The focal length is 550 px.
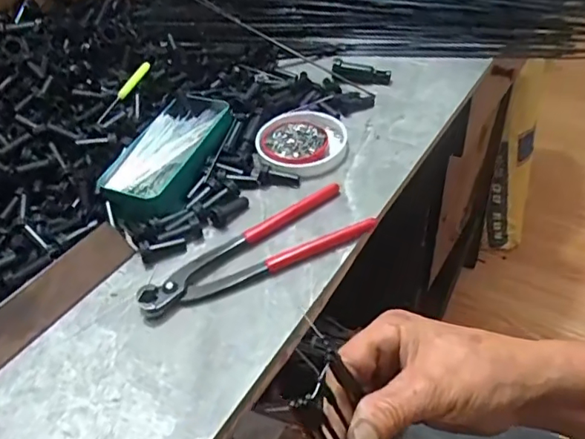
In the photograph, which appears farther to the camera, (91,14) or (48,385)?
(91,14)

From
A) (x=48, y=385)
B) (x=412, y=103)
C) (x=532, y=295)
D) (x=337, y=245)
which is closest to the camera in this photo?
(x=48, y=385)

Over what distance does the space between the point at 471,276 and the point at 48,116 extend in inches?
47.69

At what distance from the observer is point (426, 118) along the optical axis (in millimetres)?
595

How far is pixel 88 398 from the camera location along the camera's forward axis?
38.0cm

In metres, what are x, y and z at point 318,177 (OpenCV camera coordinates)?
(0.025, -0.040, 0.531)

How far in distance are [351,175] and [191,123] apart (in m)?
0.17

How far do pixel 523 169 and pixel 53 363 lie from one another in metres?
1.26

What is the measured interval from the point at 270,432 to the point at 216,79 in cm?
72.9

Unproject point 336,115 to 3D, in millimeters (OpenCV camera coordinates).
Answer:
(48, -113, 597)

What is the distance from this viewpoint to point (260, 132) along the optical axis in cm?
57.5

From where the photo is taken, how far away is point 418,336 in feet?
0.99

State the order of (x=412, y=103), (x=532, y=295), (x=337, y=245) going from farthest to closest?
(x=532, y=295) → (x=412, y=103) → (x=337, y=245)

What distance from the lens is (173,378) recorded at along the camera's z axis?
0.38 meters

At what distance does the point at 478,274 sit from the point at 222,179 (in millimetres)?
1162

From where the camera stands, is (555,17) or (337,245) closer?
(337,245)

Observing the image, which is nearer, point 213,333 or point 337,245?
point 213,333

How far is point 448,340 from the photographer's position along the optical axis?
29.9cm

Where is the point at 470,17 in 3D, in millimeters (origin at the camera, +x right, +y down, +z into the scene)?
(244, -277, 756)

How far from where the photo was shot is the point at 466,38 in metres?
0.74

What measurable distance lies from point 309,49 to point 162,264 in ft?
1.30

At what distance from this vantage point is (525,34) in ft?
2.50

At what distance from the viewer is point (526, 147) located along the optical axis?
49.12 inches
